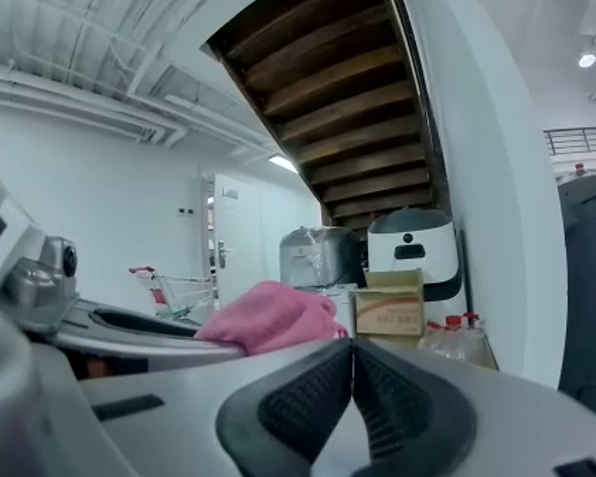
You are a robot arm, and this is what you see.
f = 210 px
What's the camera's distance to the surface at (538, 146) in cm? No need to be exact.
23 centimetres
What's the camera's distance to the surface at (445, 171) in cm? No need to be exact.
177 centimetres
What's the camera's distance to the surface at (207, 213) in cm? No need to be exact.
271 centimetres
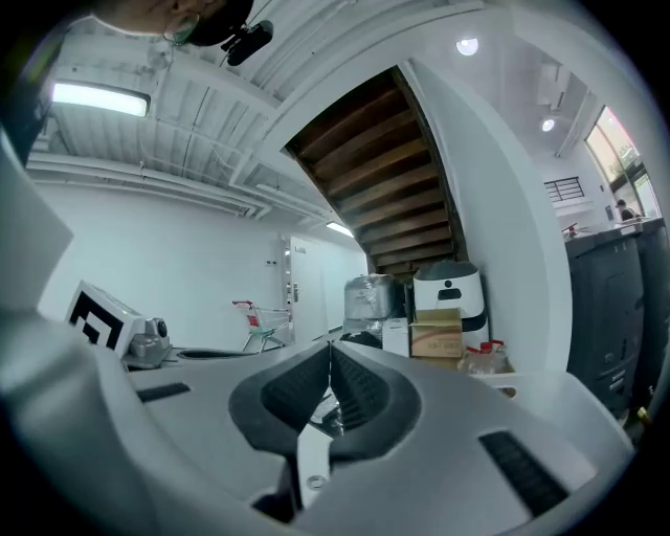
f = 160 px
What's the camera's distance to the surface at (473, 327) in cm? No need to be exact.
83 centimetres
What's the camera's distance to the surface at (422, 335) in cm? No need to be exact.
86 centimetres
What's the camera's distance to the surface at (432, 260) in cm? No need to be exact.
206 centimetres
